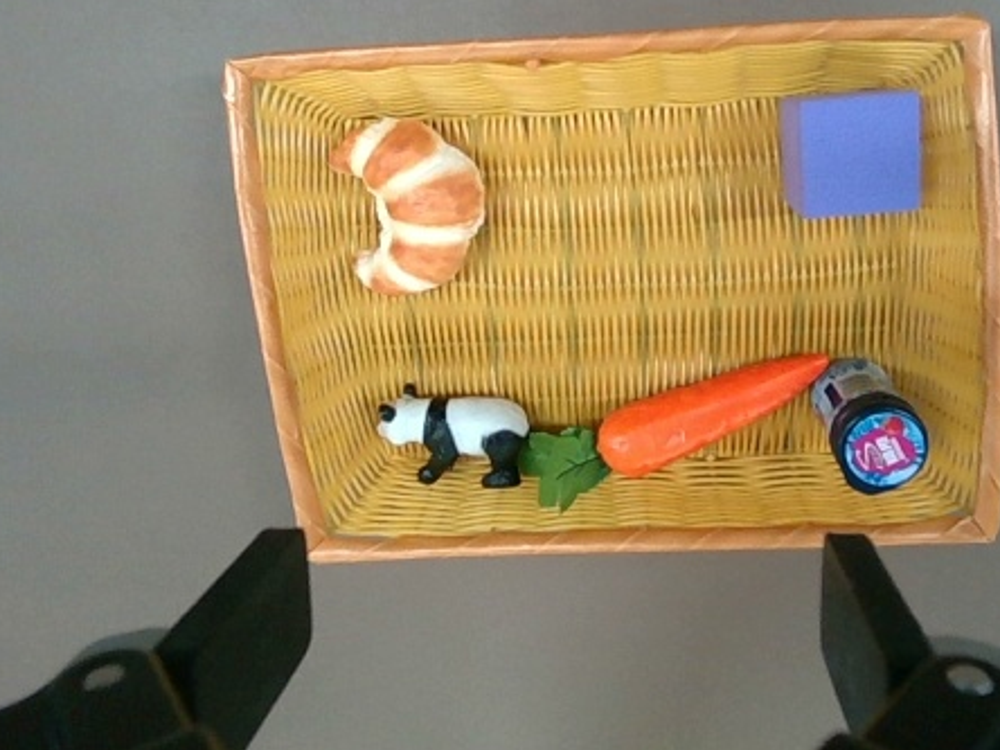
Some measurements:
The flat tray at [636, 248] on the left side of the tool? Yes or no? no
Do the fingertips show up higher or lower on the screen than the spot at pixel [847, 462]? lower
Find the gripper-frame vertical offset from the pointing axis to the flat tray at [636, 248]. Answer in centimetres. 3.5 centimetres up
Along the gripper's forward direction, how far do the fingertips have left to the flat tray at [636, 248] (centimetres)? roughly 35.9 centimetres
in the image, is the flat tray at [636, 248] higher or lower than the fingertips higher
